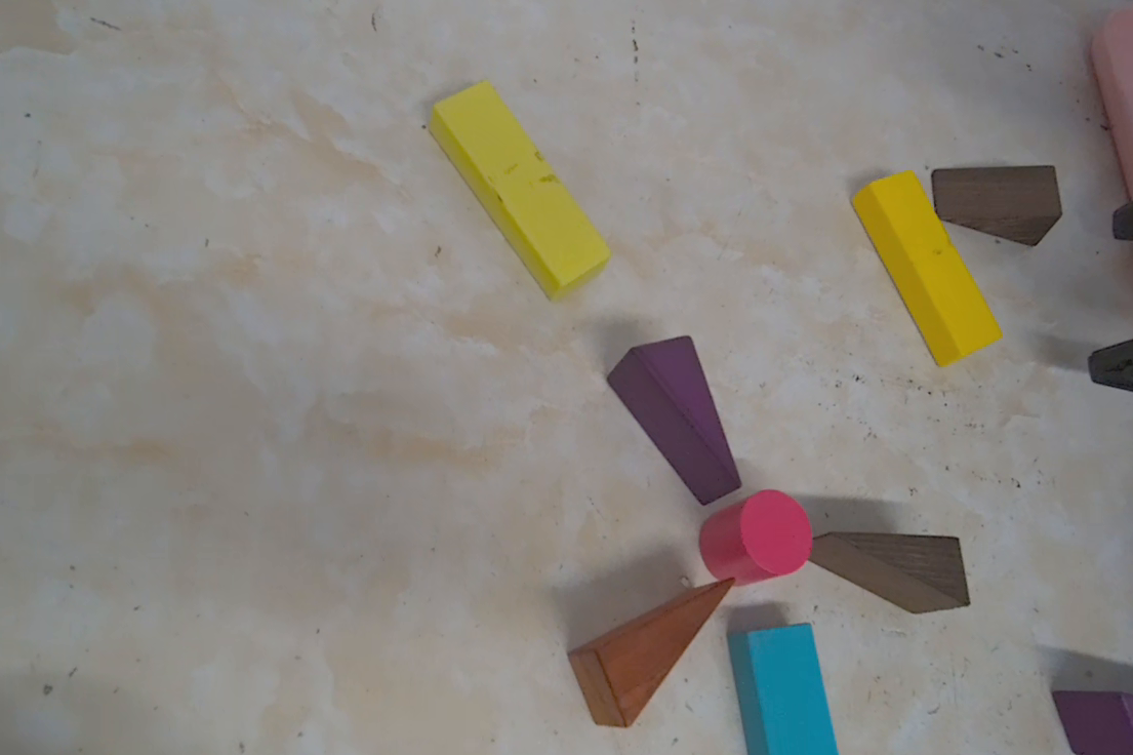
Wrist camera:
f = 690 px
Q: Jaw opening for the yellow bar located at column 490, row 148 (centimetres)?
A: 3.2 cm
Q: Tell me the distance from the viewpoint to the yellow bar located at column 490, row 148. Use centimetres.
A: 28.2 cm
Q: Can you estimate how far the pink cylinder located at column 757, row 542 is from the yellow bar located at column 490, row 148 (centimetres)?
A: 18.0 cm
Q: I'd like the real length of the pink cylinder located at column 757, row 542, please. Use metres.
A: 0.040 m
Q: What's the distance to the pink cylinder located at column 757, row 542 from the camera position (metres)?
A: 0.249 m
